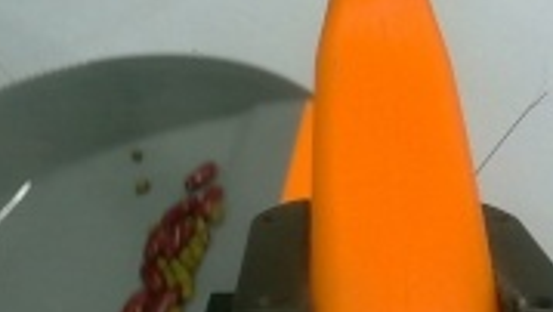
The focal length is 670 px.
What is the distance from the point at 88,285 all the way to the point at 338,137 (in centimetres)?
17.2

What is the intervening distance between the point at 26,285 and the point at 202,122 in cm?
9.5

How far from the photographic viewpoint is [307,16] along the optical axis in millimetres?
357

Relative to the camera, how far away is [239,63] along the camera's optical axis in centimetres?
27.6

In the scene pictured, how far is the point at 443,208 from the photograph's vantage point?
0.286 ft

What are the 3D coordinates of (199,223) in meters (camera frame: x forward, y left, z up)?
(0.255, 0.029, -0.026)

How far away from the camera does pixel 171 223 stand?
256mm

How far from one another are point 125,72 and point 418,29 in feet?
0.599

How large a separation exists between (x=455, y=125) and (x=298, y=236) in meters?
0.028

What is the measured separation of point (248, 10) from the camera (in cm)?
37.0

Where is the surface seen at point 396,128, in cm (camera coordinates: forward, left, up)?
(9.6, -1.7, 0.4)

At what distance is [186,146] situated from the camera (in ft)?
0.927

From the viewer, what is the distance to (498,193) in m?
0.247

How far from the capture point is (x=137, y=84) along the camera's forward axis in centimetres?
28.0

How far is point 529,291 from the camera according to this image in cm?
7.6

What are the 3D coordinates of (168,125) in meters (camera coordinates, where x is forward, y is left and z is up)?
(0.287, 0.044, 0.012)

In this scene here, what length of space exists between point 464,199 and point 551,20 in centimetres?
27.0
